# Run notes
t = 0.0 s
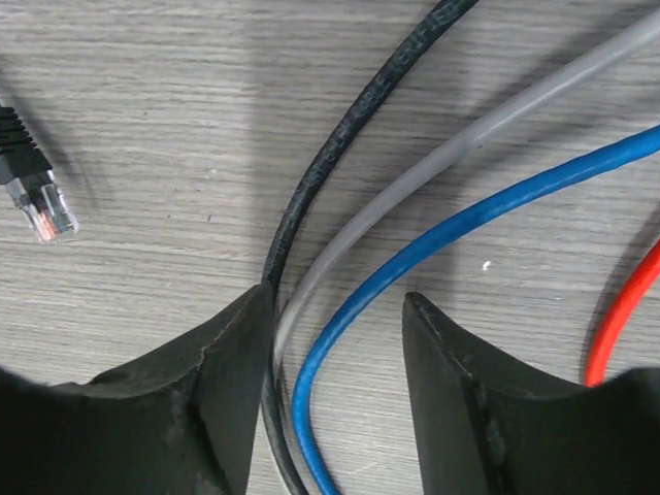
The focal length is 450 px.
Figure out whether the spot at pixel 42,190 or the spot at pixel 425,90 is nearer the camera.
spot at pixel 425,90
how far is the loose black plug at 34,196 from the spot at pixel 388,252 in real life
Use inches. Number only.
4.5
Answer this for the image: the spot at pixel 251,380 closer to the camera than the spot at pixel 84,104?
yes
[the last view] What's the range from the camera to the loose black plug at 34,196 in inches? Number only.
5.6
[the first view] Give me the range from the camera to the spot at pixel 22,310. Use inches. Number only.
7.4
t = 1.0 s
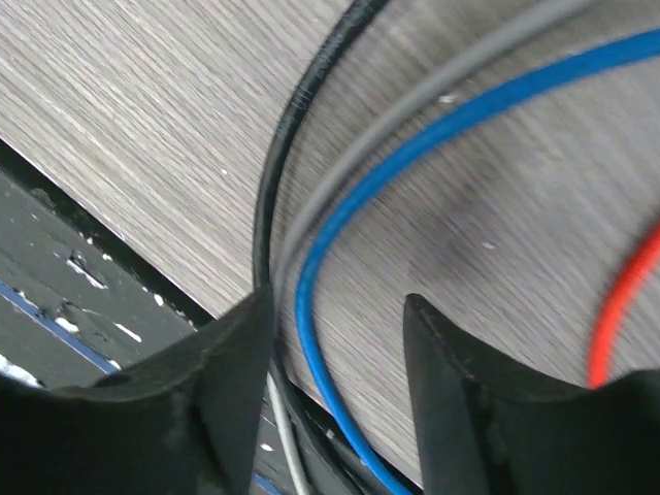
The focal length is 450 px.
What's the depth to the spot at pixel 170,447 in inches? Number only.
2.5
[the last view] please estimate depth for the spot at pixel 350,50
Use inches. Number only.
5.0
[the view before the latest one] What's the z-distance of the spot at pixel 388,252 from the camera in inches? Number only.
5.8
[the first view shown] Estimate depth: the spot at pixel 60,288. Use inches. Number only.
7.1
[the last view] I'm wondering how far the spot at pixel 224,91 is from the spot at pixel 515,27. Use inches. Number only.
3.4
